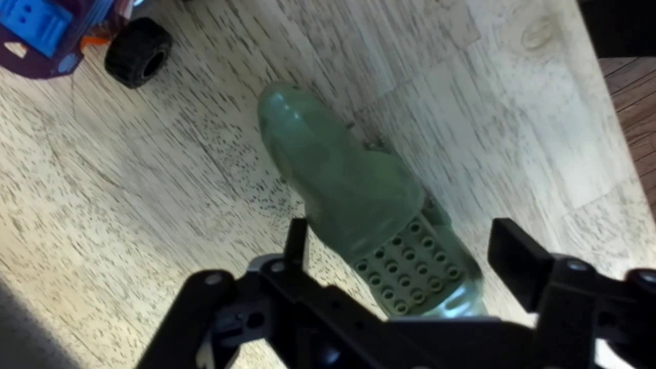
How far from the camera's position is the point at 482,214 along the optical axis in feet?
0.612

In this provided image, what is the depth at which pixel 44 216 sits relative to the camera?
0.603ft

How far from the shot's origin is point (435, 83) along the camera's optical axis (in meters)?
0.167

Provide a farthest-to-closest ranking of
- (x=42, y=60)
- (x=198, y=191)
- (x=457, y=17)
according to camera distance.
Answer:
1. (x=198, y=191)
2. (x=457, y=17)
3. (x=42, y=60)

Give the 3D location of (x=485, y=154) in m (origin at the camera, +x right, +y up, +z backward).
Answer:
(0.073, 0.016, -0.177)

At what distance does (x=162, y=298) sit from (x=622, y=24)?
680 mm

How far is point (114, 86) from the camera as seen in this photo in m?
0.166

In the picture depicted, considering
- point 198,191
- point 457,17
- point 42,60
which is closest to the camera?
point 42,60

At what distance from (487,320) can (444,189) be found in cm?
9.3

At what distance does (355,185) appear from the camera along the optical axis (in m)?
0.124

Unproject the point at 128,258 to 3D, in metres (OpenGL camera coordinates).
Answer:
(-0.103, -0.036, -0.192)

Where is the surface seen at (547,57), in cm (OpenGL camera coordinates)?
(9.5, 5.7, -16.4)

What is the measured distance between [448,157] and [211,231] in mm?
121

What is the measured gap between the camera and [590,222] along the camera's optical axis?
18.9 cm

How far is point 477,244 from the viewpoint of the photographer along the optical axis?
192 millimetres

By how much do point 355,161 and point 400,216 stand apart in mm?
23

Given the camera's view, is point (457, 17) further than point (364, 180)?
Yes

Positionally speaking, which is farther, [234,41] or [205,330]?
[234,41]

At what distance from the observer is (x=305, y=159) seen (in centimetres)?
12.5

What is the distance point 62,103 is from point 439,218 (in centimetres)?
17.8

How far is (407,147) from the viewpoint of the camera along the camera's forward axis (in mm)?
175

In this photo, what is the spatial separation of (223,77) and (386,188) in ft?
0.297

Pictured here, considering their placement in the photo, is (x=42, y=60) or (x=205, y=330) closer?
(x=205, y=330)
